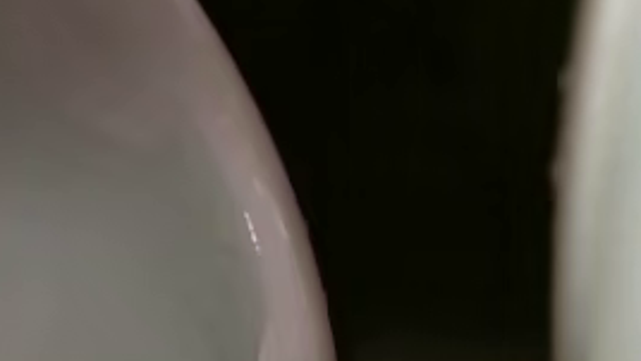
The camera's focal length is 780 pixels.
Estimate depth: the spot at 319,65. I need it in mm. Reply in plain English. The distance from the camera to the spot at 319,65 is 96 millimetres.
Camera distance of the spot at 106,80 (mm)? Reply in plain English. From the lens, the spot at 106,80 is about 100 millimetres away.
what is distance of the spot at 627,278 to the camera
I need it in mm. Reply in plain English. From the lens, the spot at 627,278 is about 97 millimetres away.
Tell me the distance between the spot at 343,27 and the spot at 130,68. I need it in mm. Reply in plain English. distance from the spot at 343,27 to the spot at 130,68 is roughly 28 millimetres
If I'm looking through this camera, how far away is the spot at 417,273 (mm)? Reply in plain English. The picture puts the spot at 417,273 at a depth of 100 millimetres.
